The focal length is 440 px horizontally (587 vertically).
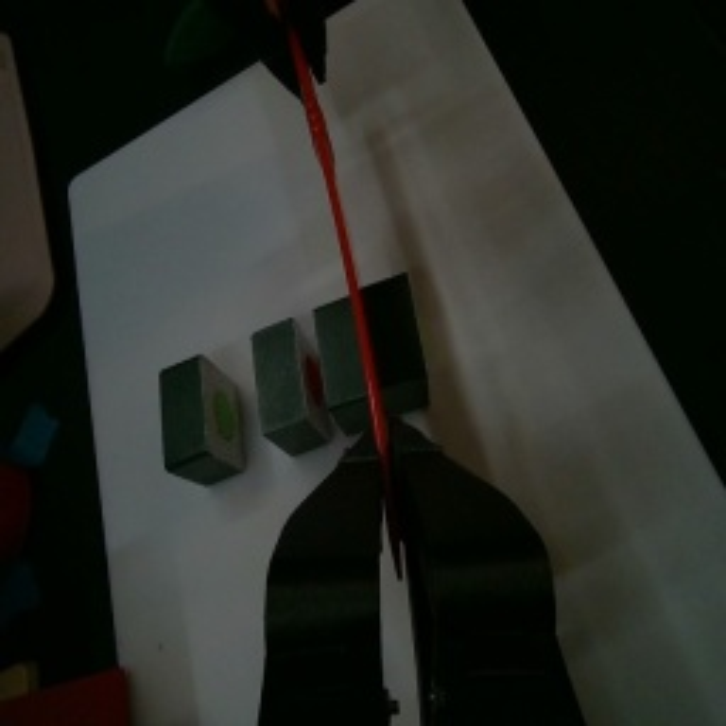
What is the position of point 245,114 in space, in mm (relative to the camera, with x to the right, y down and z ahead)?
(-74, -116, 269)

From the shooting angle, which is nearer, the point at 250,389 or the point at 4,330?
the point at 250,389

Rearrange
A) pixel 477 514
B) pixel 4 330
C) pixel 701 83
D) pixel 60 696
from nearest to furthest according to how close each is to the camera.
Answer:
pixel 477 514, pixel 60 696, pixel 701 83, pixel 4 330

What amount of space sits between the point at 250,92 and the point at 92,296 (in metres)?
0.134

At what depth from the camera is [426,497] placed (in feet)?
0.301

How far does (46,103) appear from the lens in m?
0.323

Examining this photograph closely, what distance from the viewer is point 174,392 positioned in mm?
181

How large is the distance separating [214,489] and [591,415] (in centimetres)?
16.5

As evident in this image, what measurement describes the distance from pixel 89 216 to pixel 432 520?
11.14 inches

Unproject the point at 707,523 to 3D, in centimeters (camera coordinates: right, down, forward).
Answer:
(12.2, 4.2, 15.5)

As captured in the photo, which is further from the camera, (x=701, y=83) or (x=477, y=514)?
(x=701, y=83)

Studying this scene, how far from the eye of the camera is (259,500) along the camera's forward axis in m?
0.195

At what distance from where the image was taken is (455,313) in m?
0.200

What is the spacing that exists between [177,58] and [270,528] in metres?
0.238

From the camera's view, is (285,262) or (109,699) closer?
(109,699)

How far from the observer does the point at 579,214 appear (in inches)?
7.93

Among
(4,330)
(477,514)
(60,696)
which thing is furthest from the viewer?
(4,330)

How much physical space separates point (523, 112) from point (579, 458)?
0.450ft

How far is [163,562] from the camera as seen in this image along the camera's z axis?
0.197 m

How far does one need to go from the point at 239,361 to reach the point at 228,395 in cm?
2.1

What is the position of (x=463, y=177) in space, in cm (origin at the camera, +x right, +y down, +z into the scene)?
(5.0, -7.1, 22.1)

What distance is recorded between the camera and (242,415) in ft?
0.686

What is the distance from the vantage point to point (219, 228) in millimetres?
247
